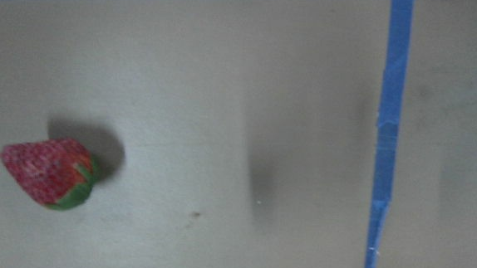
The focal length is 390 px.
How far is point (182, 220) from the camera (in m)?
0.196
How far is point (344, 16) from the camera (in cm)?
17.3
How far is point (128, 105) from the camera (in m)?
0.182
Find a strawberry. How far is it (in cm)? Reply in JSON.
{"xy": [54, 170], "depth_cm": 16.3}
